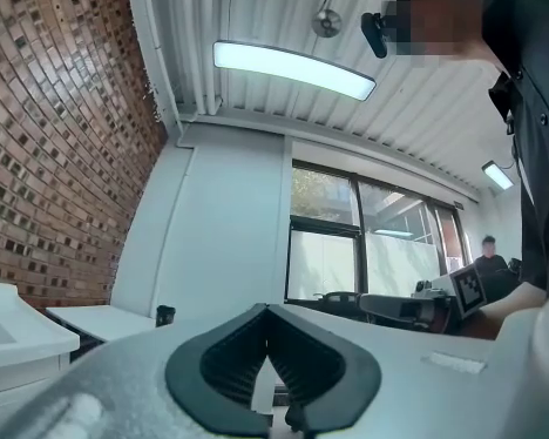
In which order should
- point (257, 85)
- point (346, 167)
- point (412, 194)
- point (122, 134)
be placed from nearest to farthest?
point (122, 134), point (257, 85), point (346, 167), point (412, 194)

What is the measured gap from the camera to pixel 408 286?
1910mm

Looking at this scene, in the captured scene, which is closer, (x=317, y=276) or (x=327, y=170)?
(x=317, y=276)

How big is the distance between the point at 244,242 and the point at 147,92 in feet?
4.936

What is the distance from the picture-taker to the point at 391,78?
1.278 m

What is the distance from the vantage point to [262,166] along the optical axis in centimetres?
170.1

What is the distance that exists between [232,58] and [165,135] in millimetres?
1081

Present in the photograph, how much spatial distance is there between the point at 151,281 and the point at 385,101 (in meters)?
2.781

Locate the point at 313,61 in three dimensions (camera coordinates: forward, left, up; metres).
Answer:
(0.952, -0.280, 1.064)

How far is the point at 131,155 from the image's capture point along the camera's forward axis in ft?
3.630

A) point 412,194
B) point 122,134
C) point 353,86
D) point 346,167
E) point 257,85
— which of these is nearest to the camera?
point 122,134

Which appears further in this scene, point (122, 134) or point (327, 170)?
point (327, 170)

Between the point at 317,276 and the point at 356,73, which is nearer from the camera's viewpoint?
the point at 356,73

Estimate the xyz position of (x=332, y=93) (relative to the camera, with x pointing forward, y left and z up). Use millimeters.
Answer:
(1562, -612, 1294)

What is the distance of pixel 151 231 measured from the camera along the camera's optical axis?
1.271 metres

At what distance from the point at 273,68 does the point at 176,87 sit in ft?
3.948

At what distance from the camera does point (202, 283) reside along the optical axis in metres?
1.219

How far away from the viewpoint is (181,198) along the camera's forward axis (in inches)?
56.02

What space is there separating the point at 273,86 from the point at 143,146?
1365mm

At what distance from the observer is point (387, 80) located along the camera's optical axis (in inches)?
51.71

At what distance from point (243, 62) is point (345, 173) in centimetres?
177.9

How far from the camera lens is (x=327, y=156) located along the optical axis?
204.8 centimetres

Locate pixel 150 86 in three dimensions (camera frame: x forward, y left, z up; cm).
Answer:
(106.5, 101.5, 111.9)
